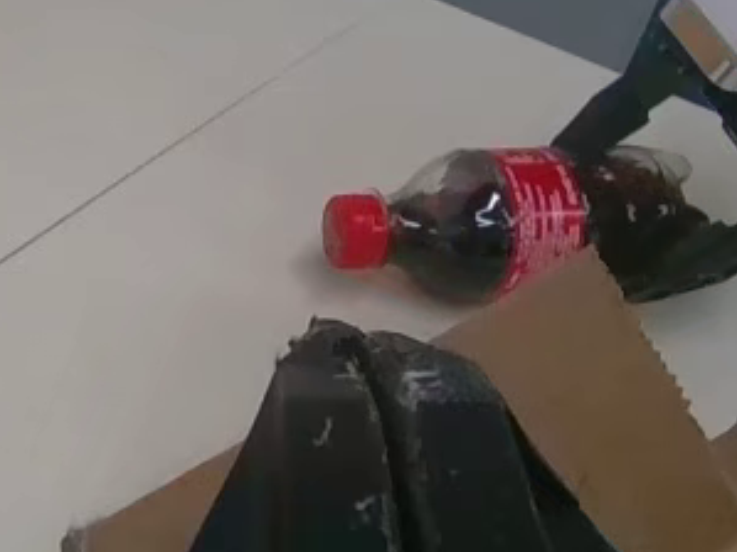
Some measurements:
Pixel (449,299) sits 0.40 m from the camera.
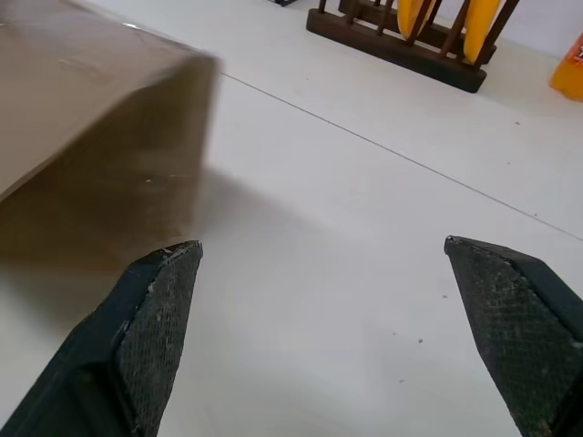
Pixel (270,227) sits 0.20 m from the camera.
